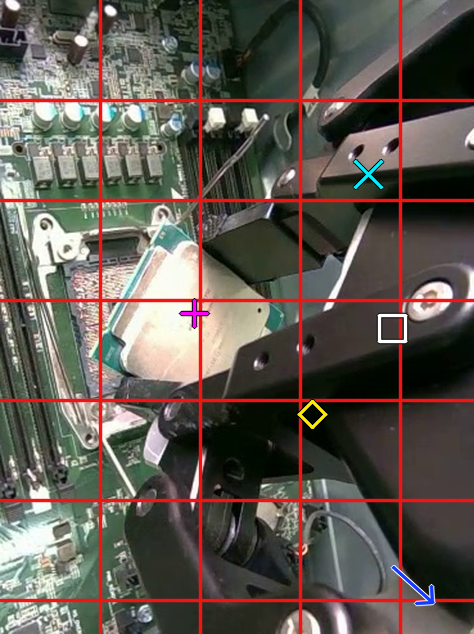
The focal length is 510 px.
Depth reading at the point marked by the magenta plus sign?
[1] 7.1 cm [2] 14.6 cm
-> 2
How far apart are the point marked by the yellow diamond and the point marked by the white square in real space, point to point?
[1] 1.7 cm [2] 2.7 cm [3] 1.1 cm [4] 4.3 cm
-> 2
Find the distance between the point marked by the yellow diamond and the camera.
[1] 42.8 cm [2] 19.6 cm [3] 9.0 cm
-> 3
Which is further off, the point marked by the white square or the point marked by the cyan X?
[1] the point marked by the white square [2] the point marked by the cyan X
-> 2
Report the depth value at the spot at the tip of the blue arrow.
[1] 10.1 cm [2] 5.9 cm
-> 2
